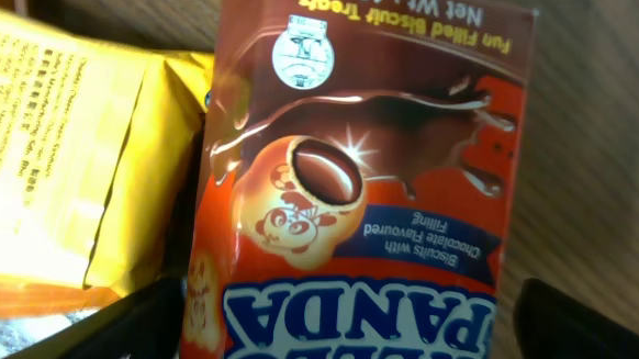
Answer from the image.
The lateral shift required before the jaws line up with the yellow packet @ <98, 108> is 0.055 metres to the left.
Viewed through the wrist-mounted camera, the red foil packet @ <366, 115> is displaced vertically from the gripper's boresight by 0.052 metres up.
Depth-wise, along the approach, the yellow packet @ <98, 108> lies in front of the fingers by 0.006 metres.
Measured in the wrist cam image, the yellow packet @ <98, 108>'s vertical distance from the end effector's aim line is 0.050 metres up.
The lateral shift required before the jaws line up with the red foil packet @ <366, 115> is 0.004 metres to the right.
